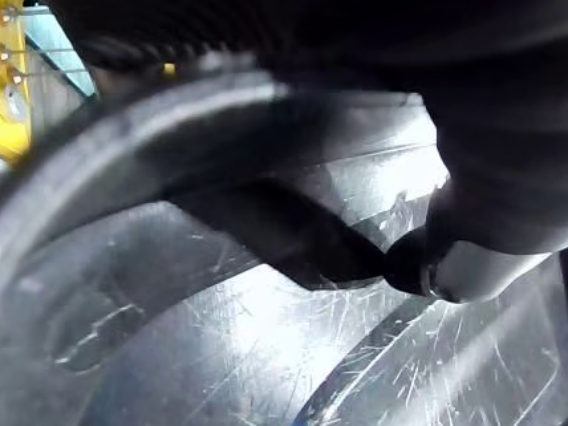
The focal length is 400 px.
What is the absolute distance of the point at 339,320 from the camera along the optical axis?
0.10 meters

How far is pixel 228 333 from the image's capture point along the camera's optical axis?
86 mm

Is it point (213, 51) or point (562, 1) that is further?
point (213, 51)

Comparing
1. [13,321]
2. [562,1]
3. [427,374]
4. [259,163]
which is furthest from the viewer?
[427,374]

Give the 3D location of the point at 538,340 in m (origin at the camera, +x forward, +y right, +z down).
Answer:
(0.161, 0.110, 0.055)

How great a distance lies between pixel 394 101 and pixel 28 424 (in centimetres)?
8.8

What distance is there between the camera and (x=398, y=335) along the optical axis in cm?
11.6

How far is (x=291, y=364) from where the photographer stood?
0.305ft

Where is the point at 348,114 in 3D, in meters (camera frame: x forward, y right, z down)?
(0.083, 0.013, -0.020)

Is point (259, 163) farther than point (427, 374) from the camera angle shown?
No

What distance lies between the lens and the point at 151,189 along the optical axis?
0.08 meters

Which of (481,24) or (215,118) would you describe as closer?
(481,24)

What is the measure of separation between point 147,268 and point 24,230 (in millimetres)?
22

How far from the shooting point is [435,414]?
0.398ft

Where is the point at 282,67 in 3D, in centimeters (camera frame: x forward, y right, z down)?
(7.1, 0.0, -2.5)

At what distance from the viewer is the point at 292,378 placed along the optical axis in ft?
0.31

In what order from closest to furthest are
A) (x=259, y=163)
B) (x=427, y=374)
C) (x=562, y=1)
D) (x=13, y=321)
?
(x=562, y=1)
(x=13, y=321)
(x=259, y=163)
(x=427, y=374)

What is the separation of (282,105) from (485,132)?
0.118 feet

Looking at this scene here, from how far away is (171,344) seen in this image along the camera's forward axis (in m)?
0.08

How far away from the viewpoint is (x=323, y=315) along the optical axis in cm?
9.9

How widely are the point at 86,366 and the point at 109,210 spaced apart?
0.095 ft

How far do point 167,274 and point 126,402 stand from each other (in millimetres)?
26

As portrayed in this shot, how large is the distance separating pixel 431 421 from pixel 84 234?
0.11 meters
